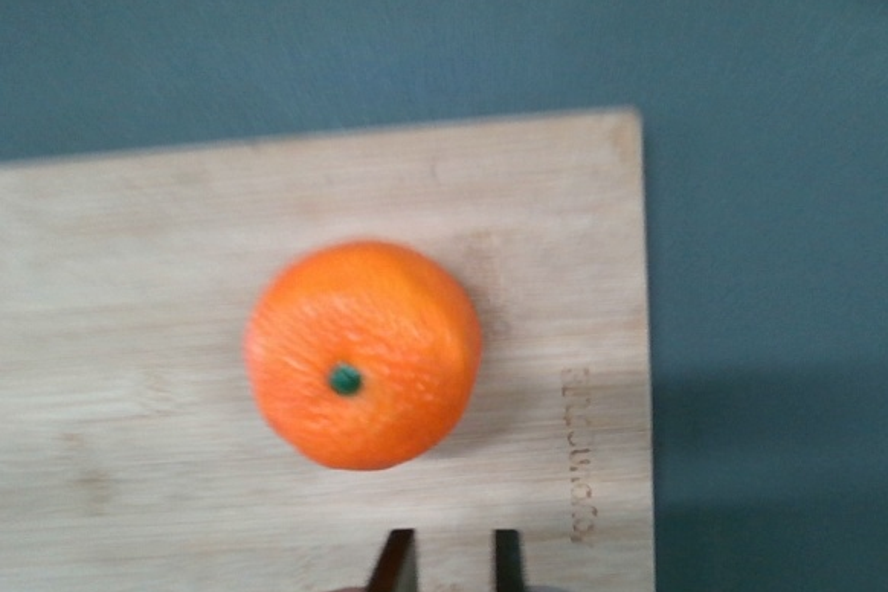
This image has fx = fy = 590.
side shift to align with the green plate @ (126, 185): not visible
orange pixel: (365, 354)
